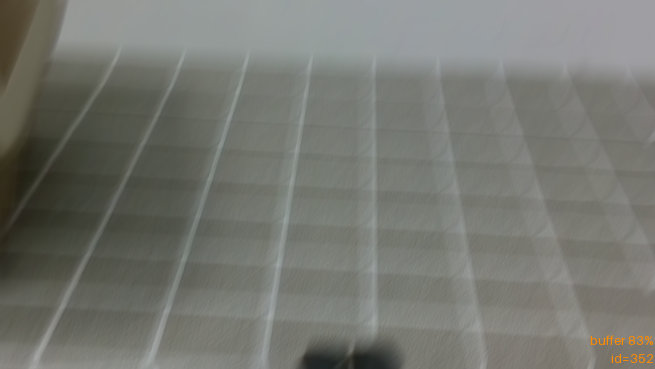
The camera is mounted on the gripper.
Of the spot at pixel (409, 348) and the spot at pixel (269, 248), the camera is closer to the spot at pixel (409, 348).
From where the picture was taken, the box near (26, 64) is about 35.7 cm away.
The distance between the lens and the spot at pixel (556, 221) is 42.6 cm.
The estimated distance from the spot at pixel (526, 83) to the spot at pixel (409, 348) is 30.0 cm.
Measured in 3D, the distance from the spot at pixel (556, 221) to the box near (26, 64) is 29.1 cm.
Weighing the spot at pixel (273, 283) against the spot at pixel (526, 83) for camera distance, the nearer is the spot at pixel (273, 283).
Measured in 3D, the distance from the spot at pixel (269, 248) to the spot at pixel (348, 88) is 19.5 cm.
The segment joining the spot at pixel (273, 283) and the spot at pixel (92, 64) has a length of 29.0 cm.
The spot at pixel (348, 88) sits 55.5 cm from the camera.
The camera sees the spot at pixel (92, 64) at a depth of 57.5 cm.
